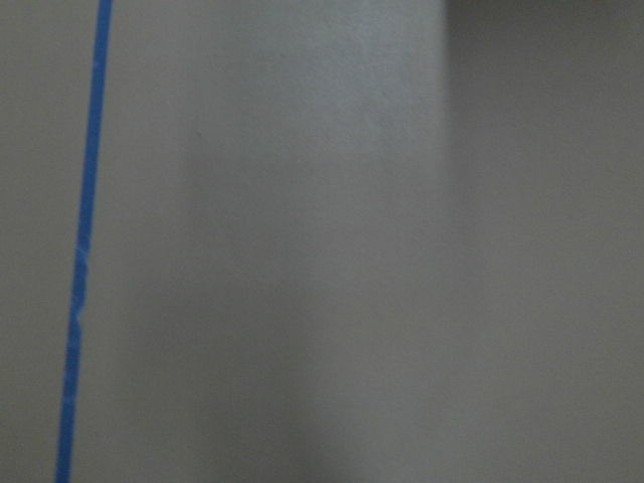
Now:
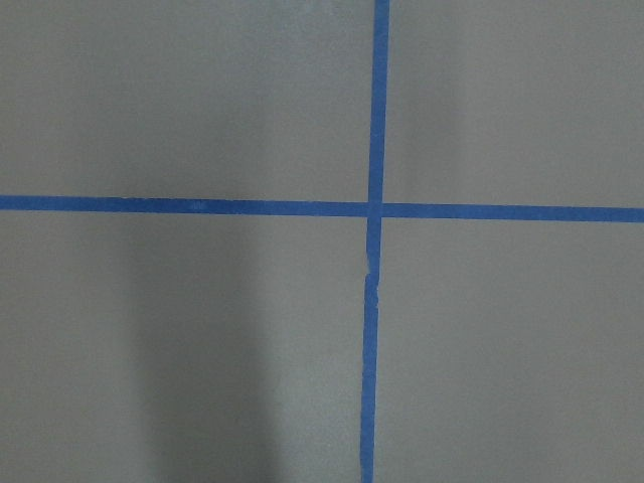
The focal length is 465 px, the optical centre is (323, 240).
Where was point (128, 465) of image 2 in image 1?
out of view
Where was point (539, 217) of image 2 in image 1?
out of view
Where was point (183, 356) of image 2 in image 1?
out of view
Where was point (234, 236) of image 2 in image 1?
out of view
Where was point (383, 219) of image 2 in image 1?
out of view
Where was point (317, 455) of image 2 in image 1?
out of view
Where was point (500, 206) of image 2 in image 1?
out of view
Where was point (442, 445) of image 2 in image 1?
out of view
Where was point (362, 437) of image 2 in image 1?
out of view
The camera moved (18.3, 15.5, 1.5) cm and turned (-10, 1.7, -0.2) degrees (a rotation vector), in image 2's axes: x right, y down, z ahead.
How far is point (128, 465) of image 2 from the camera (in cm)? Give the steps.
Same point in image 1: out of view, so can't triangulate
Estimated depth ~ 33.5 cm
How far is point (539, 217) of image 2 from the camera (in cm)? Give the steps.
Same point in image 1: out of view, so can't triangulate
Estimated depth ~ 32.4 cm
